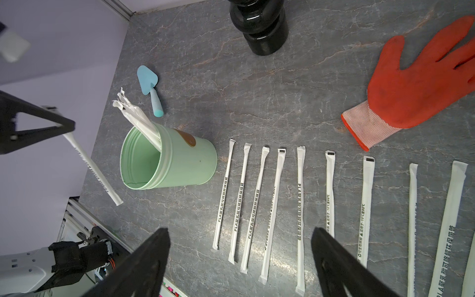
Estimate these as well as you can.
Q1. Compared with the jaws, is the red glove at x=409, y=94 on the left or the right?
A1. Right

Q2. How far is the red glove at x=409, y=94 from me, looking through this camera (millimetres)?
A2. 249 mm

